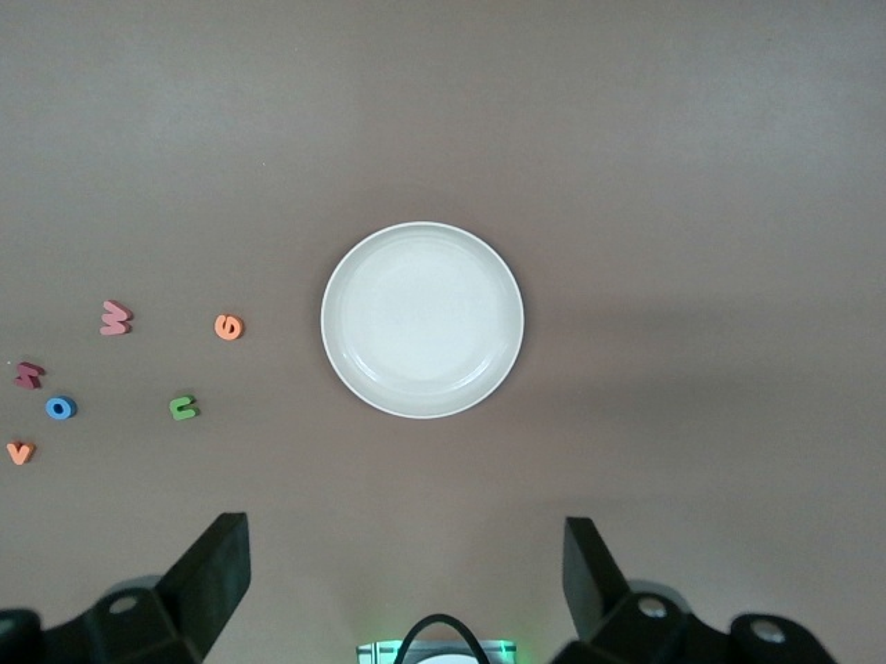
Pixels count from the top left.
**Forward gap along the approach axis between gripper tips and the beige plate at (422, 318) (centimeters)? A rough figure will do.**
approx. 39 centimeters

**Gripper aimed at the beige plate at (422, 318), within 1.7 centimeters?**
no

